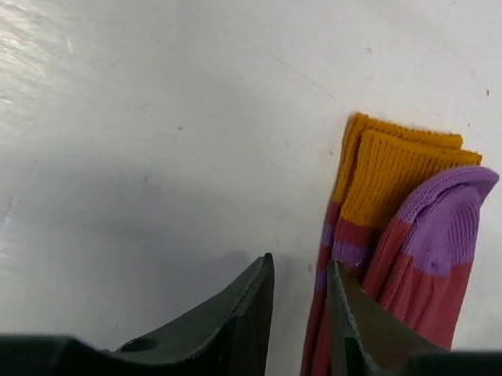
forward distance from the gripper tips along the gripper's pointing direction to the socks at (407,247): 0.8 in
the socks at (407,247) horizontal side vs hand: right
